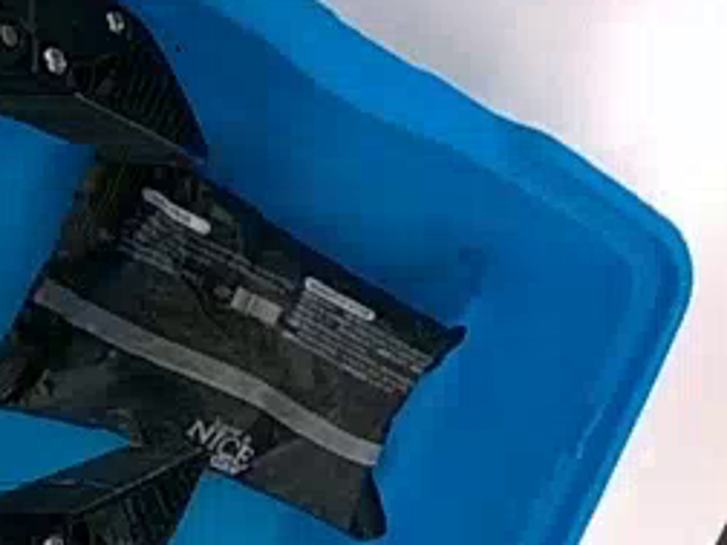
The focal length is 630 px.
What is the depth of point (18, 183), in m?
0.19
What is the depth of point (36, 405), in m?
0.18
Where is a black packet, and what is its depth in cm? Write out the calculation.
Position in the image: (200, 333)
Opposite edges: (44, 269), (396, 412)
Size in pixels = √((396 − 44)² + (412 − 269)²) = 380 px
Physical size ≈ 11.5 cm
Depth = focal length × physical size ÷ size in pixels = 630 × 11.5 ÷ 380 = 19.1 cm
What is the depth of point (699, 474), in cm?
32.6
